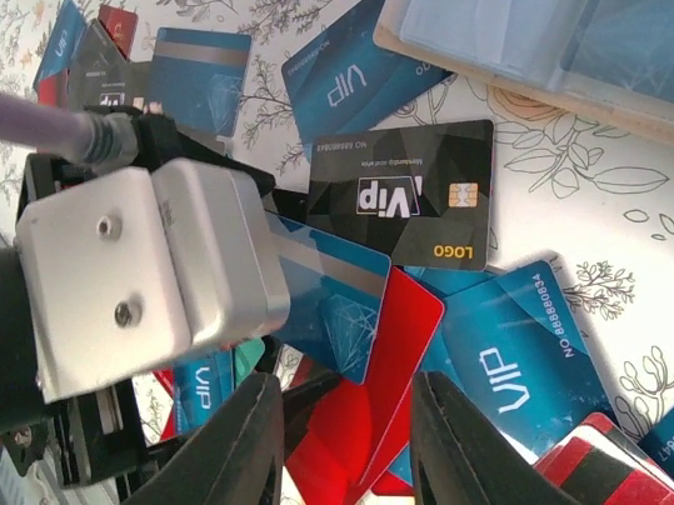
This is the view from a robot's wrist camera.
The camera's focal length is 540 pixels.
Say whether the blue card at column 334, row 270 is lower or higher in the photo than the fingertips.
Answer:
higher
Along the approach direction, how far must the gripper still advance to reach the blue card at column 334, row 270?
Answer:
12.2 centimetres
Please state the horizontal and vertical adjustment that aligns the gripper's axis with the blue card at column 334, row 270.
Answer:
left: 0.9 centimetres, then down: 4.8 centimetres
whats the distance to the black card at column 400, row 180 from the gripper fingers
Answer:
12.6 centimetres
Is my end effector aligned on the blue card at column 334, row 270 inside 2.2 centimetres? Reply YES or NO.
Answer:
NO
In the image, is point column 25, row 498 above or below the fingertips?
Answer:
below
